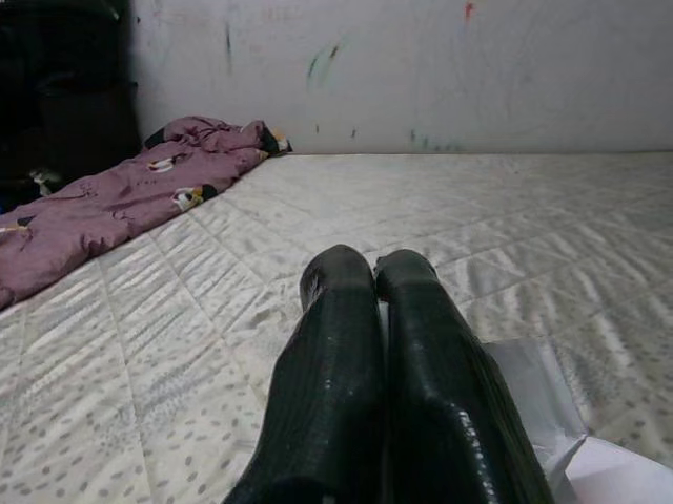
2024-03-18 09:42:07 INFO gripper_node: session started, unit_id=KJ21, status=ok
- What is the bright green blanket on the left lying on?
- The blanket is a dusky purple-pink, not bright green, and it lies on a pale quilted surface.
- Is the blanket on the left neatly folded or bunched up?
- Bunched up
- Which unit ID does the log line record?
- The log line records the unit ID KJ21.
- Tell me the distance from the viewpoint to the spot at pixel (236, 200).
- 100.9 centimetres.
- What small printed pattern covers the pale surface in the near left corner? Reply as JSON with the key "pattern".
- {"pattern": "grey spots"}
